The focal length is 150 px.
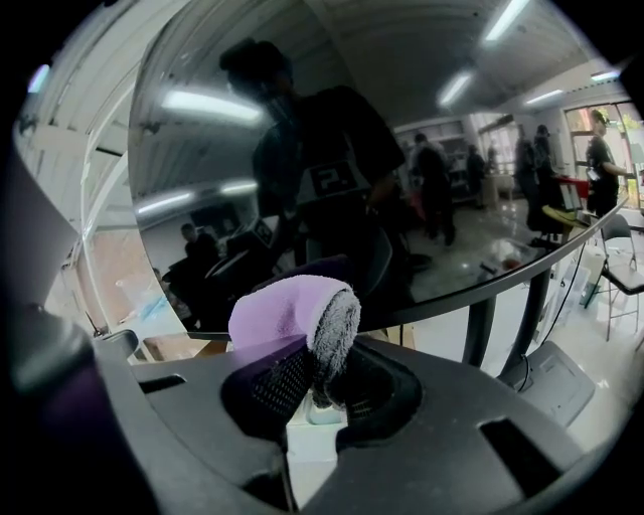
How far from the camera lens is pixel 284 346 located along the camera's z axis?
7.7 cm

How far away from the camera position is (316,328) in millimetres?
83

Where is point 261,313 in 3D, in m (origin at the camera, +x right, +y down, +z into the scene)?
(-0.047, 0.039, 0.101)

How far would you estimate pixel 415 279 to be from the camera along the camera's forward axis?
101mm

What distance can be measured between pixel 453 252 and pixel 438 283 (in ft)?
0.082

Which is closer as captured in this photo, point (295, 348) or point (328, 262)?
point (295, 348)

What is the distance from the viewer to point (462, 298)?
0.315 ft

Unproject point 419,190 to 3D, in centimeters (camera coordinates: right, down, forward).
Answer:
(5.9, -4.3, 8.3)

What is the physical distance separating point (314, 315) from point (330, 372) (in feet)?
0.138

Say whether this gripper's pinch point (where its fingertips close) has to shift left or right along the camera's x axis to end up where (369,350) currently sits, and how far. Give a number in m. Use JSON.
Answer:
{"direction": "right", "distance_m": 0.032}

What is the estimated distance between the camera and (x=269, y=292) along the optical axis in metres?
0.104

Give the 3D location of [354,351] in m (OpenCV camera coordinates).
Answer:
(0.018, 0.058, 0.086)

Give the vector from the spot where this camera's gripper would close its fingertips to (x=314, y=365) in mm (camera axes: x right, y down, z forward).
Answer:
(-1, 16, -20)

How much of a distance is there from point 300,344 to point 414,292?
0.088 meters

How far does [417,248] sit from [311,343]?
3.62 inches

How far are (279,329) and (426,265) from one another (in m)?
0.113

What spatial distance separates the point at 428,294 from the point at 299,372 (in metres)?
0.106

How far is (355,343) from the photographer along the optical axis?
90 mm

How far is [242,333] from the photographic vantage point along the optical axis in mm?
104

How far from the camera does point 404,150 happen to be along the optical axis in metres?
0.075

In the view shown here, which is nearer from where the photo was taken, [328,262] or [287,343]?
[287,343]

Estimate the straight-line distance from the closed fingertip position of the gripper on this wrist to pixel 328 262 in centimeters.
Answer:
5.2

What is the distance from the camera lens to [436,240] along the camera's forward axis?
0.298 ft
